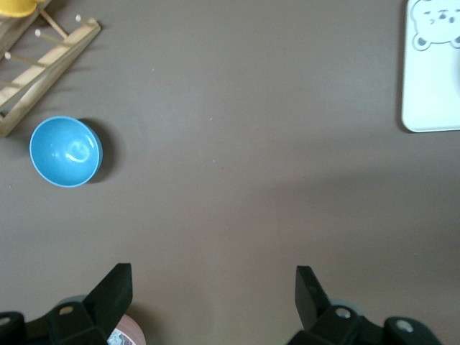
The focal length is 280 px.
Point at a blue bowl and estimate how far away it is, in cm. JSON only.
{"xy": [65, 151], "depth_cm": 56.5}
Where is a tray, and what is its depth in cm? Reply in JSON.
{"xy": [430, 107], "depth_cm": 54.7}
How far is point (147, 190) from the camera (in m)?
0.592
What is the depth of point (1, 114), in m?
0.552
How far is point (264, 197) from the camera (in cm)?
58.8
